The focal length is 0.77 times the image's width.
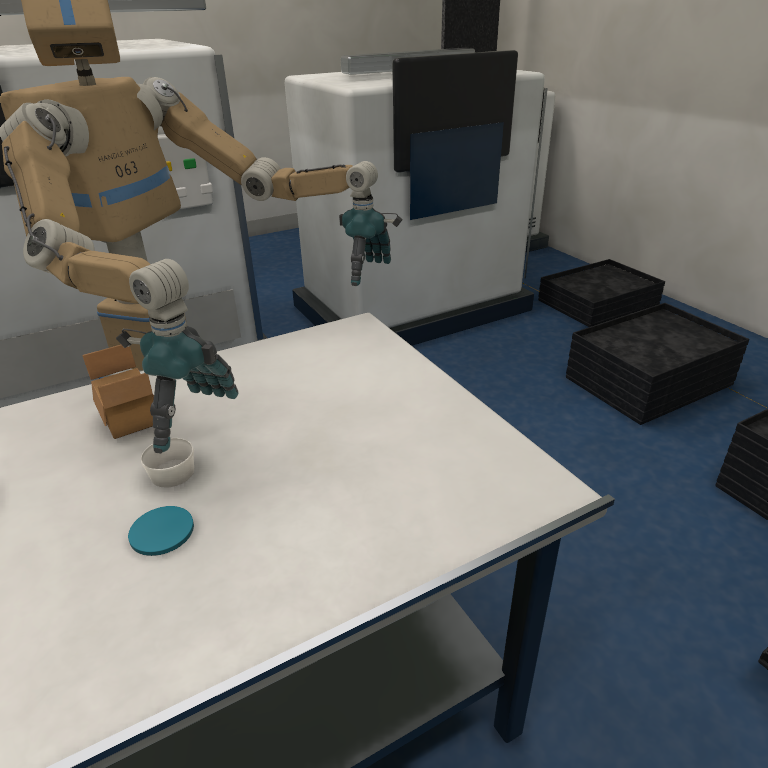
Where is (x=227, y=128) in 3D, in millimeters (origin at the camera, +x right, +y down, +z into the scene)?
(-664, -1084, 2539)

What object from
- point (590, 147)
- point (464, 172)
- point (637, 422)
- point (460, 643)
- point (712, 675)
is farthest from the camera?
point (590, 147)

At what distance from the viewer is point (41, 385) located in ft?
8.70

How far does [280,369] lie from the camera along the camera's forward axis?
152.6 centimetres

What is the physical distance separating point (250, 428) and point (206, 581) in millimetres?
412

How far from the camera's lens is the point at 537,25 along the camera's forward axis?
4.17 m

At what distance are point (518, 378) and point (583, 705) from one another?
1690 mm

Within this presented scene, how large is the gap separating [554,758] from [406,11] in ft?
16.80

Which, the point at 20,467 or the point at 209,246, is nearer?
the point at 20,467

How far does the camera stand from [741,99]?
3129 mm

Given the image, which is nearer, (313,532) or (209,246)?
(313,532)

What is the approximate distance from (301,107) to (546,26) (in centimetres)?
214.6

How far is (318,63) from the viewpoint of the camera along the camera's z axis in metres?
4.64

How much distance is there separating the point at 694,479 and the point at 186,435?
2016 millimetres

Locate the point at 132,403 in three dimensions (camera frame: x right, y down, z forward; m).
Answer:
(-0.536, 0.042, 1.276)

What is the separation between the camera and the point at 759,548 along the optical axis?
2090 millimetres

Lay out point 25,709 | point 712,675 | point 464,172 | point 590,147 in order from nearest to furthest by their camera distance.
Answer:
point 25,709, point 712,675, point 464,172, point 590,147

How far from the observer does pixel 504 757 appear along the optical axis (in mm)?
1531

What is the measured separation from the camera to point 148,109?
1638 mm

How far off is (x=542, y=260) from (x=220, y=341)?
2555 millimetres

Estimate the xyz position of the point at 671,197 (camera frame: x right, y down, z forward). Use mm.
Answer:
(1747, -1134, 3637)

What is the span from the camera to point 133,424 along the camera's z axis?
4.261ft
